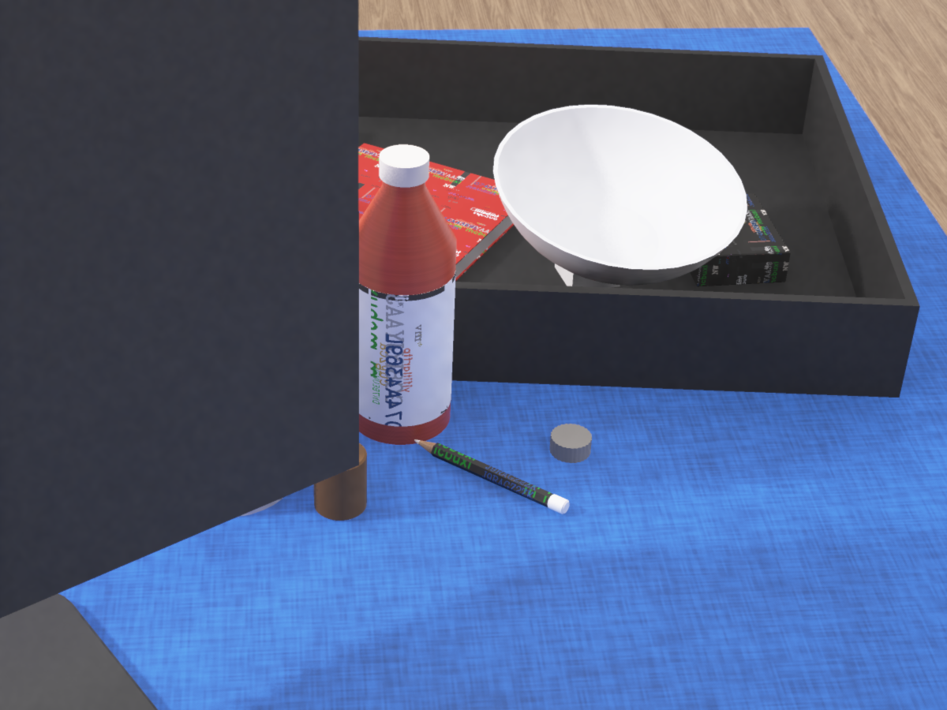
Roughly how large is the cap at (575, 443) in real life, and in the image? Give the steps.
Real size: about 2.6 cm
Edges: (550, 441), (591, 445)
Size in the image = sqrt((591 - 550)^2 + (445 - 441)^2) = 41 px
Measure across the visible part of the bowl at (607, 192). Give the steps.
Real size: about 18.1 cm
Edges: (494, 165), (741, 226)
Size in the image = sqrt((741 - 494)^2 + (226 - 165)^2) = 254 px
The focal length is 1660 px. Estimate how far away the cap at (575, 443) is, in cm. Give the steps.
Distance from the camera = focal length * real size / size in the image = 1660 * 2.6 / 41 = 105.3 cm
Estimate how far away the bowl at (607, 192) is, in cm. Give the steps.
Distance from the camera = focal length * real size / size in the image = 1660 * 18.1 / 254 = 118.3 cm
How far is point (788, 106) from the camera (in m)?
1.446
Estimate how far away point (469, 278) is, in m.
1.242
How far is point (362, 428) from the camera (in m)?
1.080
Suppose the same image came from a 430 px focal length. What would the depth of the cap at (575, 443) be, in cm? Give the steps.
Distance from the camera = focal length * real size / size in the image = 430 * 2.6 / 41 = 27.3 cm
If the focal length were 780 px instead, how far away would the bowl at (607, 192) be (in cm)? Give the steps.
Distance from the camera = focal length * real size / size in the image = 780 * 18.1 / 254 = 55.6 cm
